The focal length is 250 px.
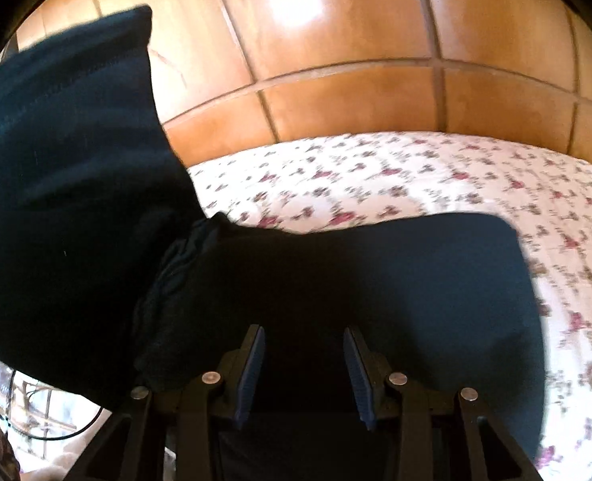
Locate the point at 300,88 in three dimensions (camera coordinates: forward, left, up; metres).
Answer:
(0.498, -0.008, 0.359)

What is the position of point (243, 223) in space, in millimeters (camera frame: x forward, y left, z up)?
(365, 80, 27)

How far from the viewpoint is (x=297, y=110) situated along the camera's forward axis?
54.1cm

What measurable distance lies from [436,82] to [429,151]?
20.6 cm

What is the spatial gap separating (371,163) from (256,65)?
1.217 ft

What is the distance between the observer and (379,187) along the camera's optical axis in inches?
13.30

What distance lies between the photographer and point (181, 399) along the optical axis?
5.8cm

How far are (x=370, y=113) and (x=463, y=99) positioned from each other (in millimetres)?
233

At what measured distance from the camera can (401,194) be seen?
0.314 metres

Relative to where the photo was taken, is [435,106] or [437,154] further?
[435,106]

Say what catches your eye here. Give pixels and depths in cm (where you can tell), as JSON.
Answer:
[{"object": "white floral cover", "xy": [425, 179], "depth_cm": 32.0}, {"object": "pants", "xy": [345, 291]}]

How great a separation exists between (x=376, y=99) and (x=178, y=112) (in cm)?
54.2

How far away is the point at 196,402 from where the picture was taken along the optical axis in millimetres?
58

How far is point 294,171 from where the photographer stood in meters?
0.437

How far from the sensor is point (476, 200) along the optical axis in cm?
25.8

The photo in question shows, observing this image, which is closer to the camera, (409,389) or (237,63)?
(409,389)

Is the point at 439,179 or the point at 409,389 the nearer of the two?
the point at 409,389

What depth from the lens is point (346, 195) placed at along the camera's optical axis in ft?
1.124
